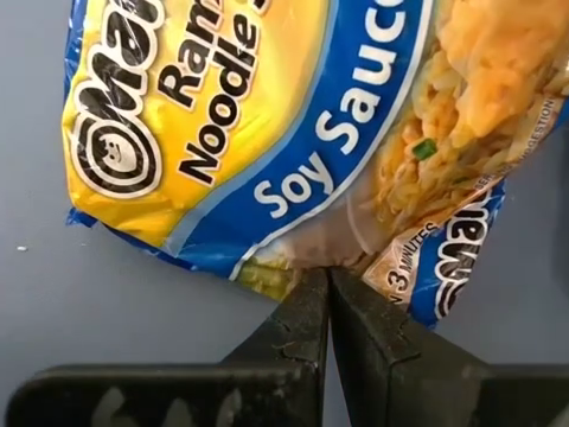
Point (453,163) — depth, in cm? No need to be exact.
8 centimeters.
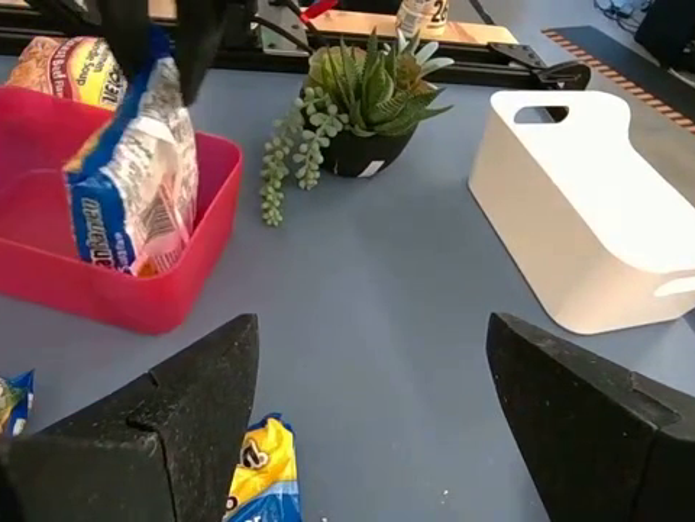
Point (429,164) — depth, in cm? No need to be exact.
44 centimeters.
